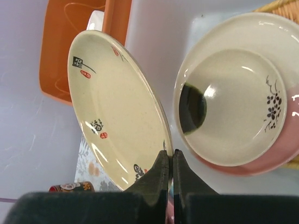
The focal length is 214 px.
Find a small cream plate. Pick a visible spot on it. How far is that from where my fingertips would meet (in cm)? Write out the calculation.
Where the fingertips would meet: at (171, 155), depth ≈ 14.9 cm
Small cream plate: at (234, 109), depth ≈ 28.4 cm
Ahead = object depth − fingertip depth = 28.4 − 14.9 = 13.5 cm
Right of the fingertips ≈ 8.1 cm
Down from the fingertips ≈ -4.4 cm
Distance = √(ahead² + right² + down²) = √(13.5² + 8.1² + (-4.4)²) = 16.3 cm
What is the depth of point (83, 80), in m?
0.20
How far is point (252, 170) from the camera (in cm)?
26.5
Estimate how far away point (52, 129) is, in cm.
74.4
